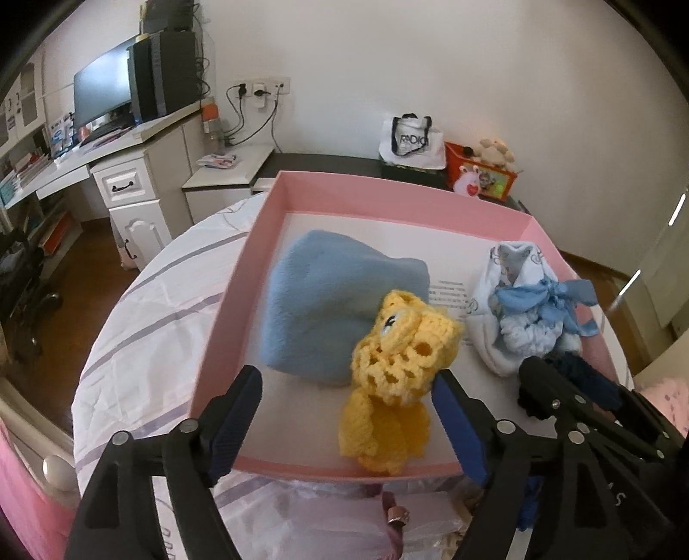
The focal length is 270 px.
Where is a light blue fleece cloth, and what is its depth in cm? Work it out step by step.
Pixel: (328, 286)
Edges: (317, 381), (363, 243)
Size in pixels = √((363 − 317)² + (381 − 243)²) = 145 px
Actual size ≈ 10.4 cm
Depth = focal length × actual size ÷ size in pixels = 270 × 10.4 ÷ 145 = 19.4 cm
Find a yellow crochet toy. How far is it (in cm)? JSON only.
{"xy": [412, 341], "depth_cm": 15.4}
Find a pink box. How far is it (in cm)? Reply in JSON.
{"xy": [285, 444], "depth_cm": 16.4}
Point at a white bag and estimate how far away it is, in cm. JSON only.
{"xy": [410, 141], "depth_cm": 108.5}
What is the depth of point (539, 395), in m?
0.112
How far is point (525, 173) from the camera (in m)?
1.281
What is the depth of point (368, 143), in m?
1.256
